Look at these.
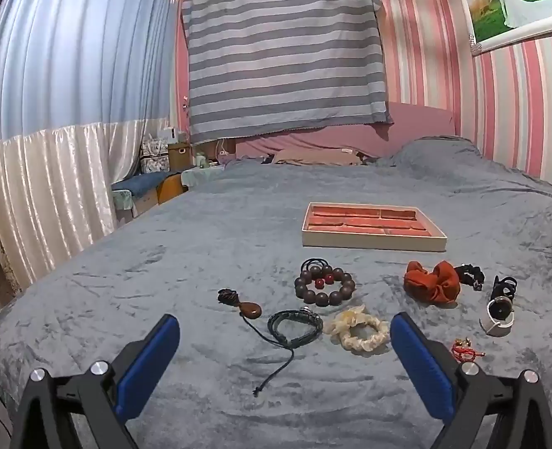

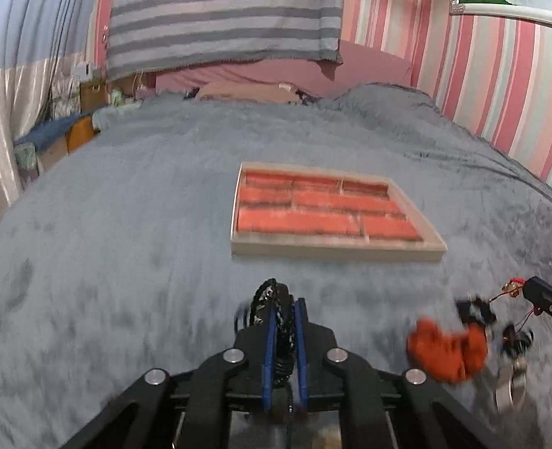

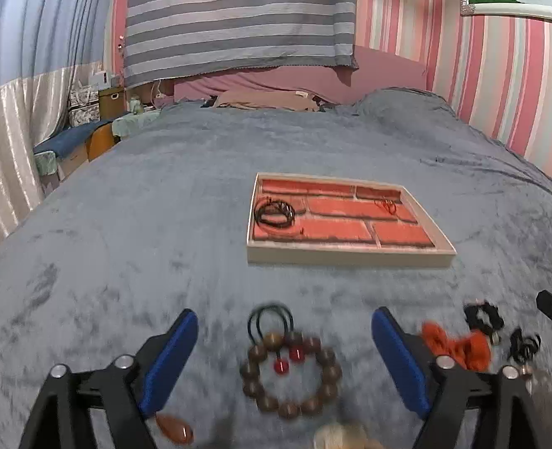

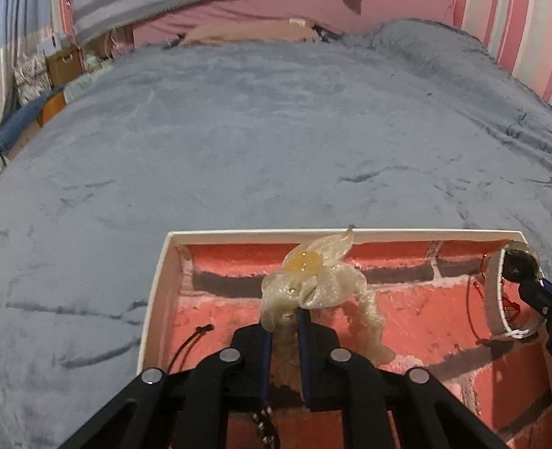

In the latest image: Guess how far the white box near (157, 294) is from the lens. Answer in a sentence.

I'd estimate 0.14 metres.

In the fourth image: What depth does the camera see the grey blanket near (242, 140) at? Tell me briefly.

Looks like 0.31 metres.

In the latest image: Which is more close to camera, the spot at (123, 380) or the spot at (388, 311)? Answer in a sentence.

I'd say the spot at (123, 380).

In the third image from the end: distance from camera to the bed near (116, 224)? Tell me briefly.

Maybe 0.35 metres.

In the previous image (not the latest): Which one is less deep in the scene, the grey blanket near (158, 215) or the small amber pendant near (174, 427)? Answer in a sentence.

I'd say the small amber pendant.

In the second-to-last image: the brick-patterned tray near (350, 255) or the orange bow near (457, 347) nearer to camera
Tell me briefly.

Looks like the orange bow.

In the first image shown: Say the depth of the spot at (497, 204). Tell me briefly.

About 0.64 metres.

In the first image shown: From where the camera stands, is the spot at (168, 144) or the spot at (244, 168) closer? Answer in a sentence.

The spot at (244, 168) sits closer.

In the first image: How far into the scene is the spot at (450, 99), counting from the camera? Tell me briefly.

Somewhere near 1.79 metres.

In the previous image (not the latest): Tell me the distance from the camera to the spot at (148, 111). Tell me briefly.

About 1.64 metres from the camera.

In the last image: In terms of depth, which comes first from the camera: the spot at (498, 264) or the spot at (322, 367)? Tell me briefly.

the spot at (322, 367)

